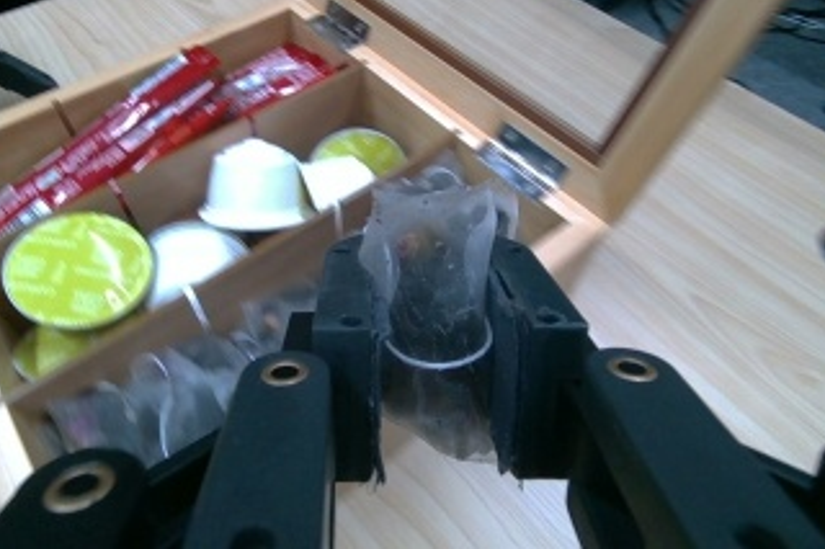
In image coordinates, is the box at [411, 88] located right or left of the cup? Right
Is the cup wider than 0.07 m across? No
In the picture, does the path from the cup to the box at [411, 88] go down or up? Up
